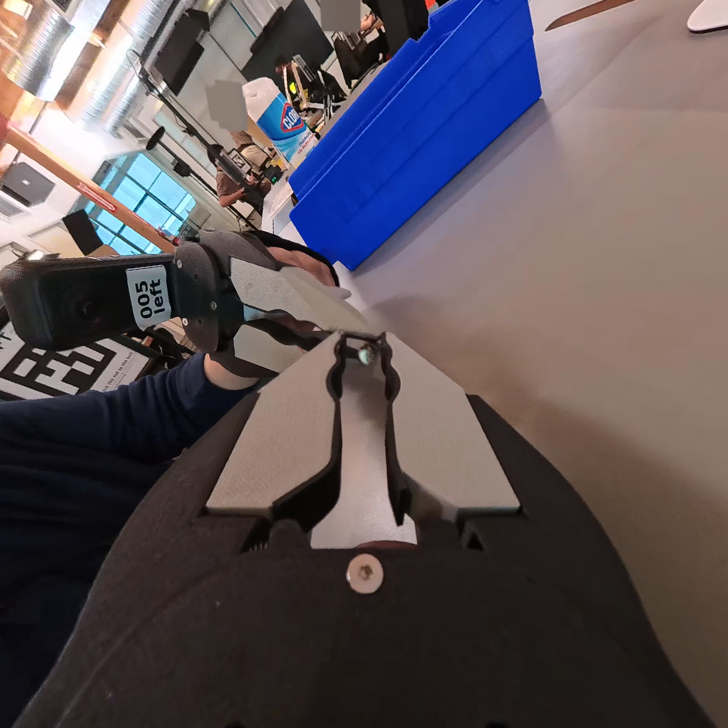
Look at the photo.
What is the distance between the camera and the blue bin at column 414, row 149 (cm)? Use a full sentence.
The blue bin at column 414, row 149 appears at a camera distance of 31.3 cm.

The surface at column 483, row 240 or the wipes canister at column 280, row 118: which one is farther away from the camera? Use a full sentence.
Of the surface at column 483, row 240 and the wipes canister at column 280, row 118, the one farther from the camera is the wipes canister at column 280, row 118.

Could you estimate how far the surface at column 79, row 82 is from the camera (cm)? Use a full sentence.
The camera is separated from the surface at column 79, row 82 by 410.0 cm.

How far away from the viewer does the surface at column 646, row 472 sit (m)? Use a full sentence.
The camera sees the surface at column 646, row 472 at a depth of 0.118 m.

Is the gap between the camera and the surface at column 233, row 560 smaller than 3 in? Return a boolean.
True

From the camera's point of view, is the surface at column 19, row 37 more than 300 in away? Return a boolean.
False

